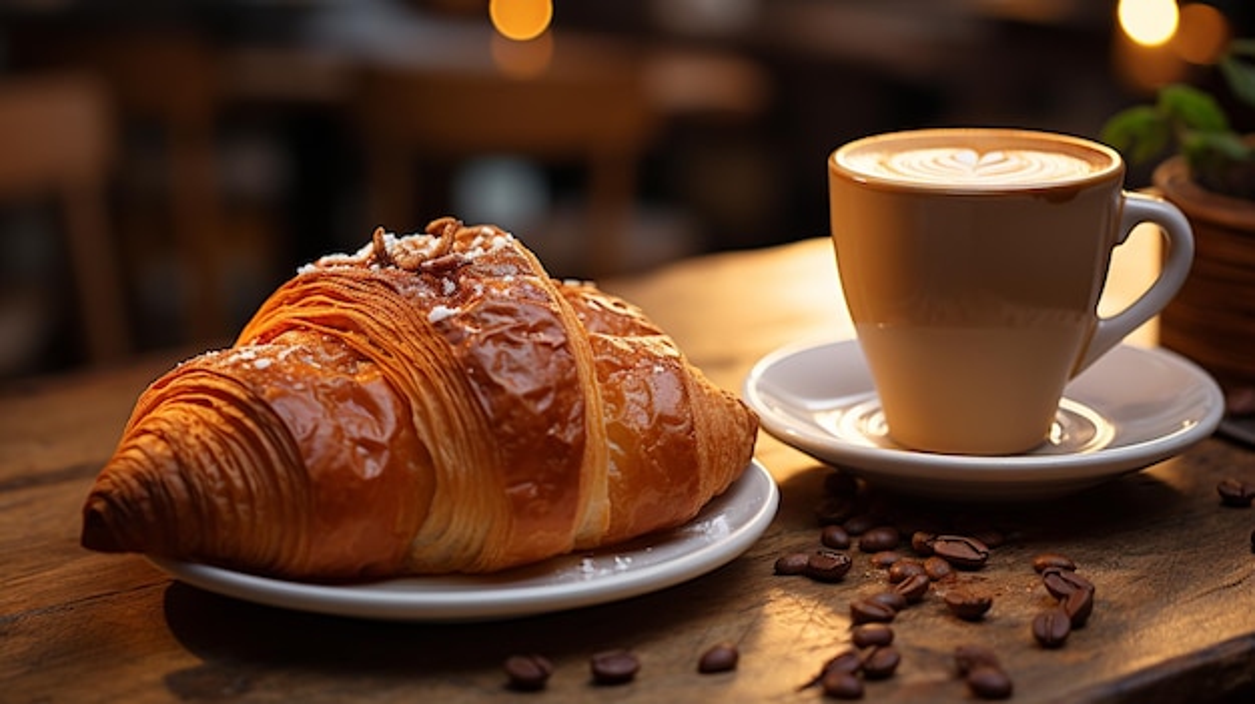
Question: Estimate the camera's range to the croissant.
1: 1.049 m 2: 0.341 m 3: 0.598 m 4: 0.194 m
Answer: 3

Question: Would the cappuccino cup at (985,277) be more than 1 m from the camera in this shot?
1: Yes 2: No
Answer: 2

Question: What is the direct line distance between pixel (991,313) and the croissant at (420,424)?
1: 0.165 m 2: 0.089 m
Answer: 1

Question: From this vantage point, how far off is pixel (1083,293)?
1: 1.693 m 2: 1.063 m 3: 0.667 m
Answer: 3

